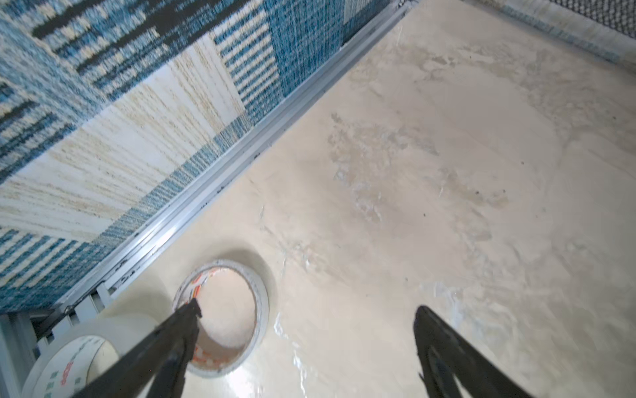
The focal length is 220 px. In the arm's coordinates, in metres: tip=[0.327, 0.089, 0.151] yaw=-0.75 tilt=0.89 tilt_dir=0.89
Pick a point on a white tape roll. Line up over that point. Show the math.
White tape roll: pixel (79, 344)
Where the gripper would land: (314, 308)
Error right in the picture ≈ -0.202 m
Error up in the picture ≈ -0.025 m
Picture right, in the arm's axes = (cos(yaw), sin(yaw)) = (cos(-0.75), sin(-0.75)) = (0.732, -0.682)
Picture up, in the arm's axes = (-sin(yaw), cos(yaw)) = (0.682, 0.732)
Move = error right × picture right + error up × picture up = -0.202 × (0.732, -0.682) + (-0.025) × (0.682, 0.732) = (-0.165, 0.119) m
New position = tip + move = (0.327, 0.089) + (-0.165, 0.119) = (0.162, 0.208) m
Length of the move = √((-0.165)² + 0.119²) = 0.203 m
Lined up before the move (within 0.02 m)? 0.203 ≥ 0.02, so no
